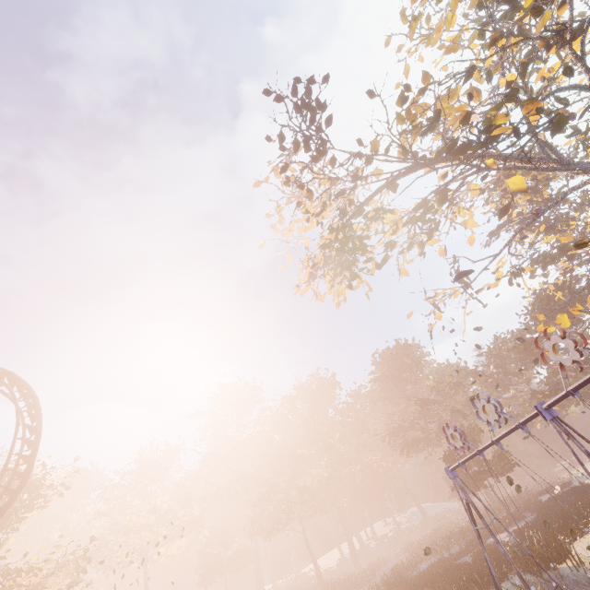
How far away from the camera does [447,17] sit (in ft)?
41.4

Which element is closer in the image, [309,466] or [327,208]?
[327,208]

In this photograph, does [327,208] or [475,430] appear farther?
[475,430]

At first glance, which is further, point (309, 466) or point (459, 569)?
point (309, 466)

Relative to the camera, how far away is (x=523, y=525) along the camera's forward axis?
953 inches

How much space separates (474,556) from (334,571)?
51106mm

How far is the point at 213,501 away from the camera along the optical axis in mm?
52938

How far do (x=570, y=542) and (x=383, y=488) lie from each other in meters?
67.3

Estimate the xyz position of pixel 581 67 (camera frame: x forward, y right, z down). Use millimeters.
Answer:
(11078, 10749, -8534)

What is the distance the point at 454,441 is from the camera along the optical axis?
11500mm

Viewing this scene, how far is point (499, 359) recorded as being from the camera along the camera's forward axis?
48875 mm

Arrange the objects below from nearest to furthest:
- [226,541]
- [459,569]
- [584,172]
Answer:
[584,172] < [459,569] < [226,541]

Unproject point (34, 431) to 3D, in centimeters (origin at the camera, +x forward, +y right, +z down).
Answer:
(1920, -1695, 891)

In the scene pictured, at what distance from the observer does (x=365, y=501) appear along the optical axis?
74.9 m

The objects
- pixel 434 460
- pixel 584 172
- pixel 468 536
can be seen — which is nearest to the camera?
pixel 584 172

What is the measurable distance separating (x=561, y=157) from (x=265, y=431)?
6250 cm

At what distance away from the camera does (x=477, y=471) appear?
29.2 metres

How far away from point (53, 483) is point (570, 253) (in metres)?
54.5

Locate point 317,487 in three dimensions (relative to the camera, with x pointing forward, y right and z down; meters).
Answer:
(56.12, 4.30, 36.57)

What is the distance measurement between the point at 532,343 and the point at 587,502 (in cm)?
2290

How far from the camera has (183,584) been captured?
63406 mm

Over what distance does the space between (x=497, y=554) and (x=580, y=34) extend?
2927 cm

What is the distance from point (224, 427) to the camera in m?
66.4
